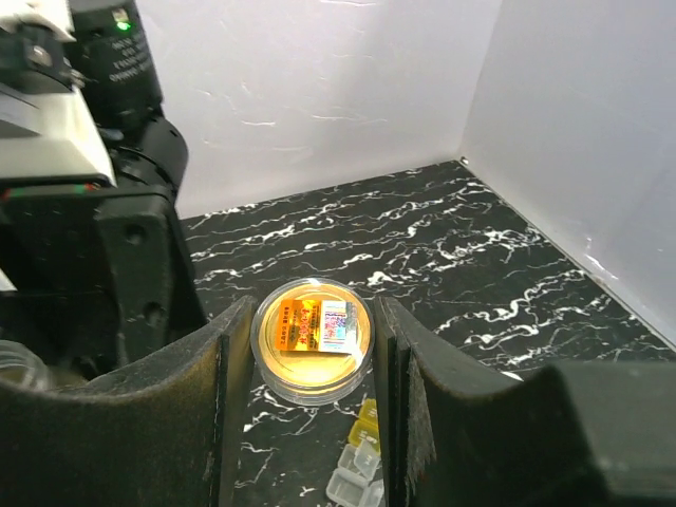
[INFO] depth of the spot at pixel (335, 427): 0.497 m
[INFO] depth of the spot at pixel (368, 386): 0.538 m
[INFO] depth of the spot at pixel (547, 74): 0.726 m
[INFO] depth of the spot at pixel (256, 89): 0.681 m
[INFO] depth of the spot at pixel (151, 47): 0.577 m
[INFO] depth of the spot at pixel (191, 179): 0.741 m
